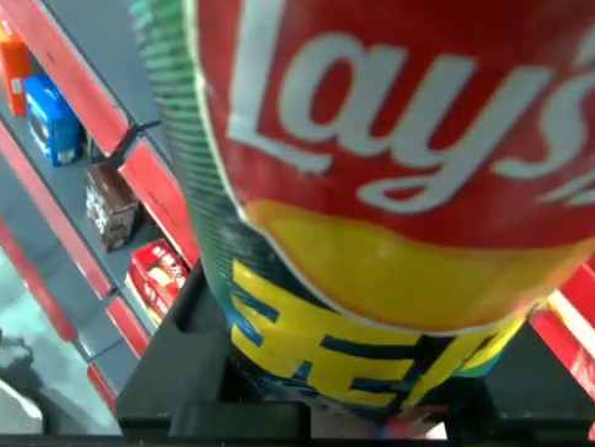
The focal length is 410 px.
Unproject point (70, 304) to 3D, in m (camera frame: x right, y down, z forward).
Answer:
(-0.586, 0.209, 1.046)

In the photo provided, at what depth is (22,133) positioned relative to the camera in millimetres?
787

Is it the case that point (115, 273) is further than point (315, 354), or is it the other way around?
point (115, 273)

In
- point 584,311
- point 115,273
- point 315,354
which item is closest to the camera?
point 315,354

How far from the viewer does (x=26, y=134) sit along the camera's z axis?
2.582 ft

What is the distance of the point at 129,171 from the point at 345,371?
0.386 meters

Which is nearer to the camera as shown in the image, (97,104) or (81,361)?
(97,104)

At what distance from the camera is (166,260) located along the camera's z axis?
0.657 meters

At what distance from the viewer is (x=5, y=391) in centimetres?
101.9

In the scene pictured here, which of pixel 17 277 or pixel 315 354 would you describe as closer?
pixel 315 354

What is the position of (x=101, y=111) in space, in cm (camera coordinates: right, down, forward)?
(-19.2, -11.0, 39.6)

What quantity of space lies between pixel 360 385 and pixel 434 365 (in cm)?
1.3

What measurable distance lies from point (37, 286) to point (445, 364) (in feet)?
4.013

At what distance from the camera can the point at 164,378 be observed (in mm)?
75

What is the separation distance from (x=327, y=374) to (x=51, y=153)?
0.835m

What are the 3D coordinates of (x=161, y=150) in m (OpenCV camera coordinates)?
(-0.128, -0.068, 0.381)

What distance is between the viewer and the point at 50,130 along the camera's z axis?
0.704 meters

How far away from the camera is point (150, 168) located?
387 millimetres

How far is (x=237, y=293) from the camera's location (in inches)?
2.48

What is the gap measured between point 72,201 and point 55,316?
453mm

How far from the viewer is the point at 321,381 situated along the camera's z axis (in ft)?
0.231

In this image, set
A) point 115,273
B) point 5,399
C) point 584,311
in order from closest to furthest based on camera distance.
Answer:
point 584,311 < point 115,273 < point 5,399

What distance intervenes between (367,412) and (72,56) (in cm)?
44.4
